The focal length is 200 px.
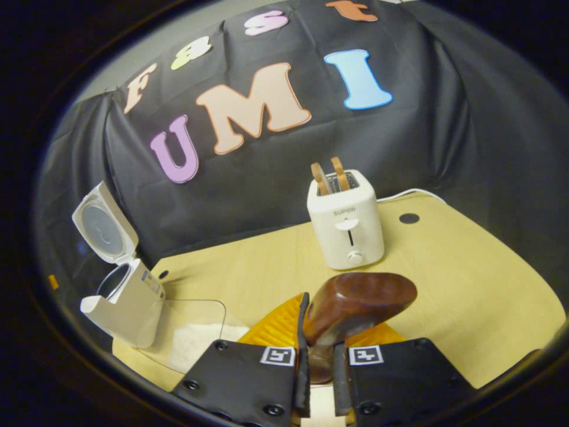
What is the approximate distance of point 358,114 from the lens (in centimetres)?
48.3

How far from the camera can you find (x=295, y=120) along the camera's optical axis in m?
0.540

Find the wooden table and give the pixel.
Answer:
[475, 284]

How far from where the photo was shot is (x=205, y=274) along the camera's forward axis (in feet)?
1.645

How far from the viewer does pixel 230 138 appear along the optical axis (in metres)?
0.596

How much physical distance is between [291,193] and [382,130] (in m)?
0.384

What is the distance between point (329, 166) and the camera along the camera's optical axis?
1.885 feet

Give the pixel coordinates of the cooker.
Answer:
(122, 305)

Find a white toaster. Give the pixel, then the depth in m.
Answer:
(347, 228), 0.280 m

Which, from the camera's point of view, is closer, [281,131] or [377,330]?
[377,330]

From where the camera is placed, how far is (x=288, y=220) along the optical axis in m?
0.682

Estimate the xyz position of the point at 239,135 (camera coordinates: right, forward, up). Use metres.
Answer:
(-0.164, 0.589, 0.300)

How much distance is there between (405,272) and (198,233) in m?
0.773

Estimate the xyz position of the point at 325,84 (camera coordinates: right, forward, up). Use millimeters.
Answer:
(105, 470, 479)

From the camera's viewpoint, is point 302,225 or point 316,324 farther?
point 302,225

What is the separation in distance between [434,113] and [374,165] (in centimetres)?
32.3

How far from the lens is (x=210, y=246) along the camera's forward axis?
78.7 cm

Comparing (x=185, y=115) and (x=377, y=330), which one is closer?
(x=377, y=330)

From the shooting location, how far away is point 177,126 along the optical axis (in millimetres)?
575

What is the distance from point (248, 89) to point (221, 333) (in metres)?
0.764

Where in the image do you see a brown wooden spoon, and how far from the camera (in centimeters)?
(360, 304), 5.4 centimeters
